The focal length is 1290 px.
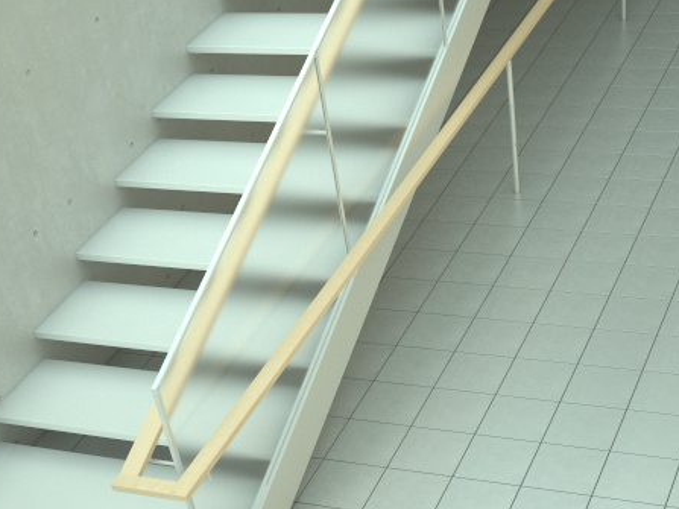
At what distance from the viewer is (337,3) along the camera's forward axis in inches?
230

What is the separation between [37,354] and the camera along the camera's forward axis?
6.53 m

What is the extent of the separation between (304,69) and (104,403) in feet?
5.91

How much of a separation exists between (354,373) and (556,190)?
2.08 meters

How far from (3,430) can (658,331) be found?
3275 mm

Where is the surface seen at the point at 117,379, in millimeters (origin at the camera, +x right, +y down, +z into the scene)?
(-1069, 602, 6304)

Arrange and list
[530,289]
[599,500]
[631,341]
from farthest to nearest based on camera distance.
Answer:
[530,289]
[631,341]
[599,500]

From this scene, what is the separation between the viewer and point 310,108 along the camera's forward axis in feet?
18.6

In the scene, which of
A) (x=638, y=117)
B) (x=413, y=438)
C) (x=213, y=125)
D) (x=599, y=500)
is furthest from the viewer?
(x=638, y=117)

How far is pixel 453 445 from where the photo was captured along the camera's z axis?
19.6ft

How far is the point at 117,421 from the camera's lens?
599 centimetres

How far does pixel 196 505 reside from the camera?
4933 mm

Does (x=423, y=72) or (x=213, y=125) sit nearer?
(x=423, y=72)

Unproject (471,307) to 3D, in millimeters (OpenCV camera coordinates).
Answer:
(706, 288, 7006)

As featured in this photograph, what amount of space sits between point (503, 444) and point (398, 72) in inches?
73.3

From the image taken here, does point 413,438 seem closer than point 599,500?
No

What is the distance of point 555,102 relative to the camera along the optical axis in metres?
9.10

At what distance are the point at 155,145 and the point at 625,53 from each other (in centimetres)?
382

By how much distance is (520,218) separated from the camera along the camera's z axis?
7781 millimetres

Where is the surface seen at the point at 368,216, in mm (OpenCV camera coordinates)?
(138, -161, 6301)

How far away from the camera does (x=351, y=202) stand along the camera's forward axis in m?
6.11

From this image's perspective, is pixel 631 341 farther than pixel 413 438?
Yes

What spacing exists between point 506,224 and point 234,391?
301 centimetres
